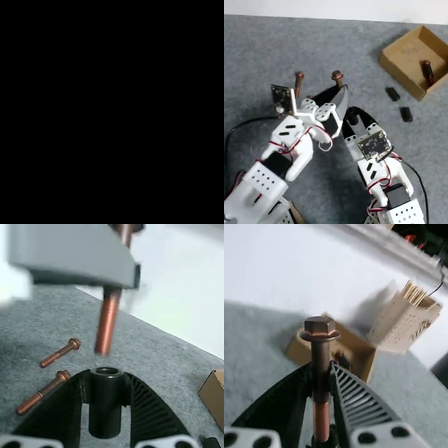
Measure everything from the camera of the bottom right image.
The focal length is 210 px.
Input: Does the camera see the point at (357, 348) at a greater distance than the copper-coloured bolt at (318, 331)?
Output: Yes.
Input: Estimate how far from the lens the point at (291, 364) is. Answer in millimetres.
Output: 374 mm.
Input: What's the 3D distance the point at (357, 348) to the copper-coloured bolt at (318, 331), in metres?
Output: 0.399 m.
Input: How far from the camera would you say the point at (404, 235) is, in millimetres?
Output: 547 mm.
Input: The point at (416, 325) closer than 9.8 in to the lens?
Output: No.
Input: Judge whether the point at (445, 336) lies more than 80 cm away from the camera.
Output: Yes.
